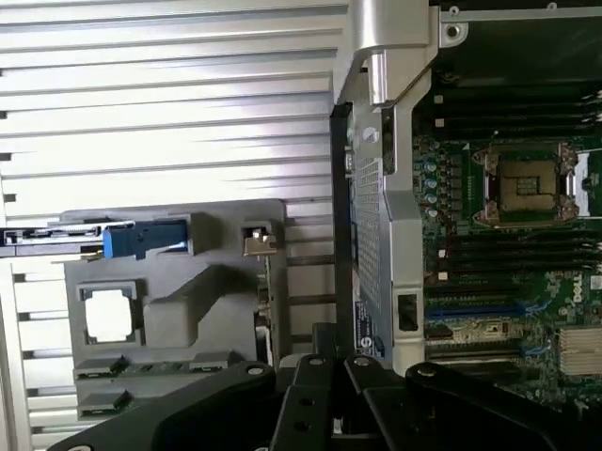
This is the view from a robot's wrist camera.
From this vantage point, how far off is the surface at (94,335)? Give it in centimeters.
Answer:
roughly 34.2 cm
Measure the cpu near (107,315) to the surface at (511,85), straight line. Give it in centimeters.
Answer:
roughly 42.9 cm
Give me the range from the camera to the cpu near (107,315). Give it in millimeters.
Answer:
roughly 341 mm
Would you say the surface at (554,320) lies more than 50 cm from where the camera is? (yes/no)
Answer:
no
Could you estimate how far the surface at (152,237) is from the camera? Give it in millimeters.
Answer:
roughly 248 mm
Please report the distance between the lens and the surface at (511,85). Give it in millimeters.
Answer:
roughly 337 mm
